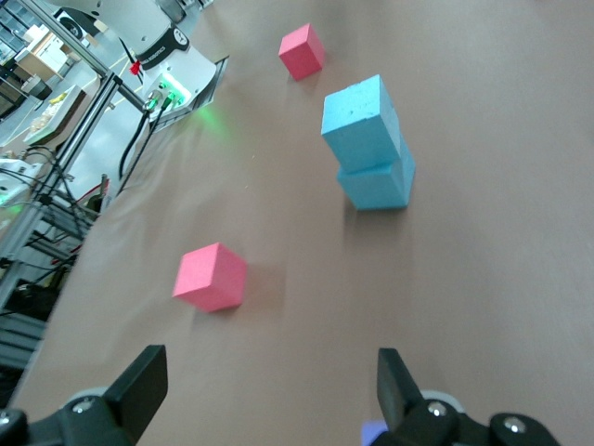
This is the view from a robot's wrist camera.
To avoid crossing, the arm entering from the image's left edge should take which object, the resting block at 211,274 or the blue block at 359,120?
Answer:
The resting block.
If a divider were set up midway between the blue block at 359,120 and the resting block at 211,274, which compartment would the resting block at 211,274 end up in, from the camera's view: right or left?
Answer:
Left.
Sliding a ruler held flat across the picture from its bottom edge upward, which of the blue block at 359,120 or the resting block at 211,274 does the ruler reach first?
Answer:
The resting block.
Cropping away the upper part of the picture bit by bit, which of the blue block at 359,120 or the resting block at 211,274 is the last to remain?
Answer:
The resting block.
